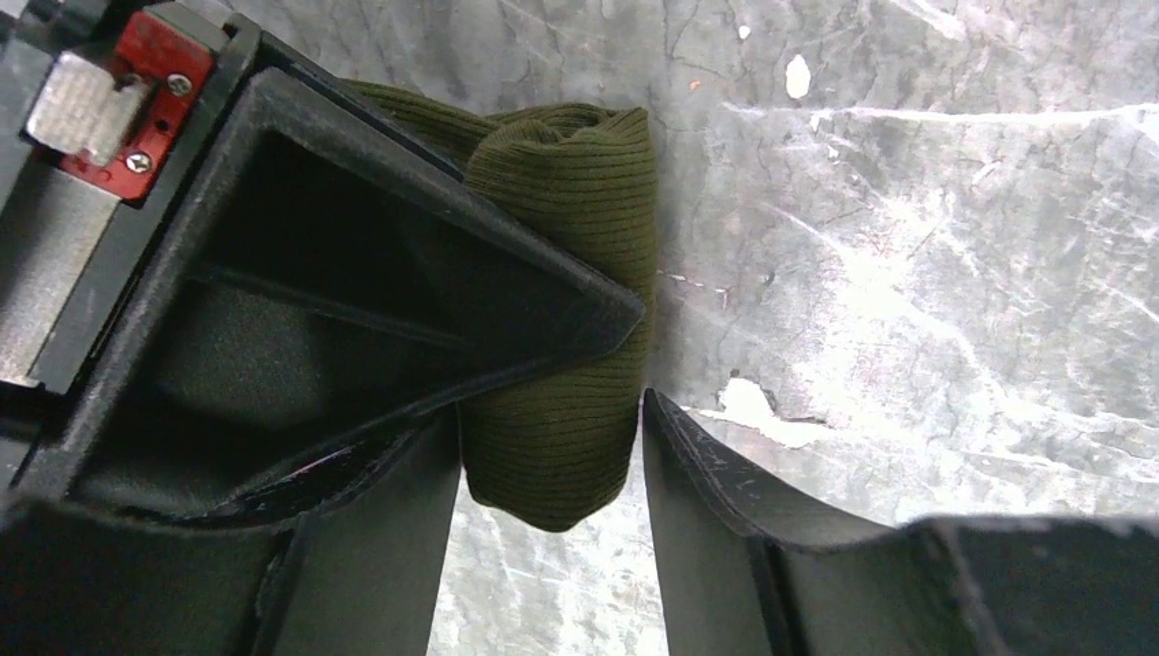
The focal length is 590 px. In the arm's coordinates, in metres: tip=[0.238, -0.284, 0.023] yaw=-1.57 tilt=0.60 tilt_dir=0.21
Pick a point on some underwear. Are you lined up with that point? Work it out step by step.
Underwear: at (558, 444)
Going straight down, the gripper lands at: (554, 401)
Gap right in the picture ≈ 0.005 m
Gap up in the picture ≈ 0.000 m
Picture right, in the arm's axes = (cos(yaw), sin(yaw)) = (cos(-1.57), sin(-1.57)) = (0.001, -1.000)
Picture up, in the arm's axes = (-sin(yaw), cos(yaw)) = (1.000, 0.001)
Move = gap right × picture right + gap up × picture up = 0.005 × (0.001, -1.000) + 0.000 × (1.000, 0.001) = (0.000, -0.005) m
New position = tip + move = (0.238, -0.284) + (0.000, -0.005) = (0.238, -0.289) m
Length of the move = √(0.000² + (-0.005)²) = 0.005 m
Lined up (within 0.02 m)? 0.005 < 0.02, so yes
